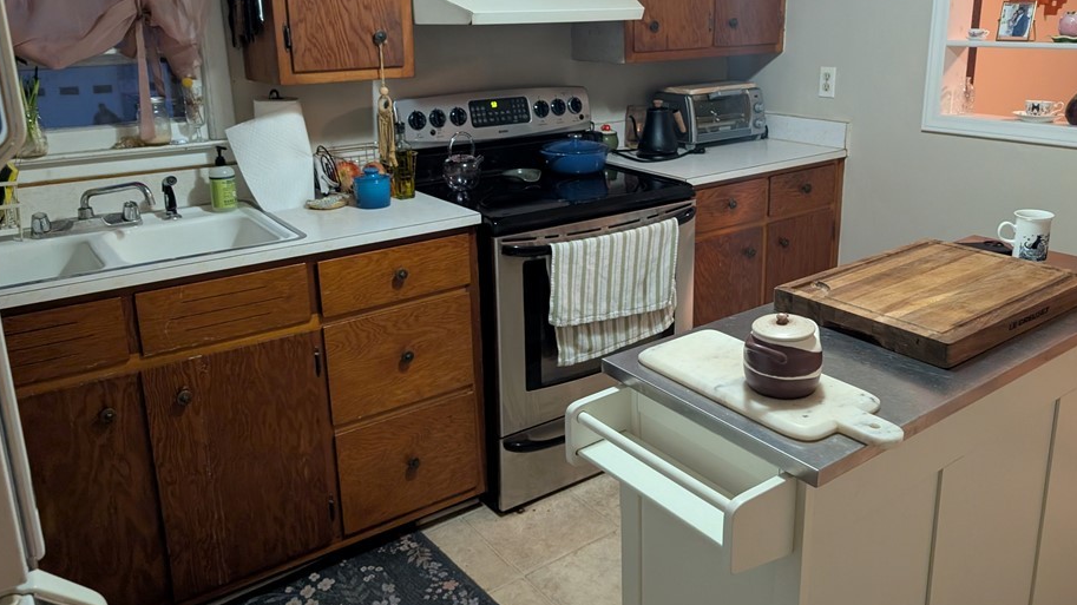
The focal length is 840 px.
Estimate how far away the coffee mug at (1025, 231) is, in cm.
182.4
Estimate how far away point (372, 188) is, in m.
2.322
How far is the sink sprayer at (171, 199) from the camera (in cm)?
227.0
